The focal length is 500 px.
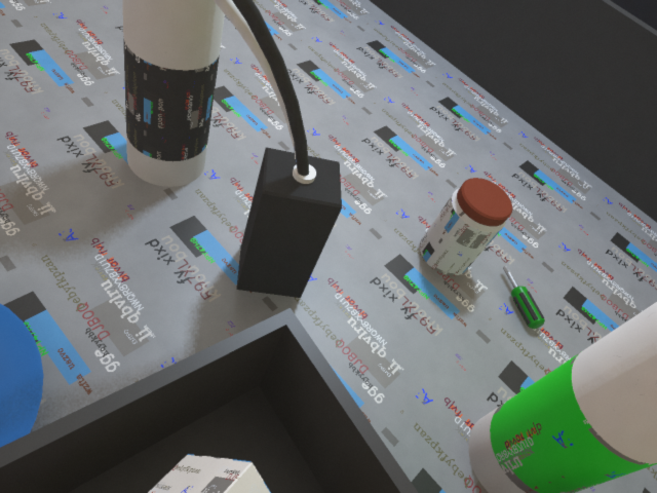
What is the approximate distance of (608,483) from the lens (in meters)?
0.50

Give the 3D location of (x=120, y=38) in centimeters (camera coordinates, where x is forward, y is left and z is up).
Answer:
(70.9, 29.4, 29.4)

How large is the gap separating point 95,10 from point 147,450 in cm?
63.5

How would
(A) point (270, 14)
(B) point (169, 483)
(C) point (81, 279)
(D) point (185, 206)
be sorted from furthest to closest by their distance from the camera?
(A) point (270, 14), (D) point (185, 206), (C) point (81, 279), (B) point (169, 483)

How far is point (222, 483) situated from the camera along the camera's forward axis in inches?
10.17

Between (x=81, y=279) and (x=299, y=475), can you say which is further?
(x=81, y=279)

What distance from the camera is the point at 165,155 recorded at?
534mm

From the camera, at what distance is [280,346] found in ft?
1.28

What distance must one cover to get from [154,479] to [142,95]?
0.34 metres

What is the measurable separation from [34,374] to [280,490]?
21.7 cm

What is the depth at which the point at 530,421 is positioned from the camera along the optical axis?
0.40 meters

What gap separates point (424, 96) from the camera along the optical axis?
0.85 metres

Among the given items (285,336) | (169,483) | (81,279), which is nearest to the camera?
(169,483)

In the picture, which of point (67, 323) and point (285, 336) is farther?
point (67, 323)

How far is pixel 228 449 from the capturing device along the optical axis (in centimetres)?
41.8

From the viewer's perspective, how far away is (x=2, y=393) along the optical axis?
38.9 centimetres

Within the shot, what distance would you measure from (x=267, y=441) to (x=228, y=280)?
0.546 ft

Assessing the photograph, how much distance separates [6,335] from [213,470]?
0.807 feet

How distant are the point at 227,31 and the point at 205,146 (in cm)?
32.3

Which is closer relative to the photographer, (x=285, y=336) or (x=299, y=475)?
(x=285, y=336)

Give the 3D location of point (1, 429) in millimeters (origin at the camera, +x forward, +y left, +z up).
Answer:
(372, 242, -136)

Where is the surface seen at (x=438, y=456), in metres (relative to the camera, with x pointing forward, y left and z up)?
(0.470, -0.103, -0.196)

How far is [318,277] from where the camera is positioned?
0.56 meters
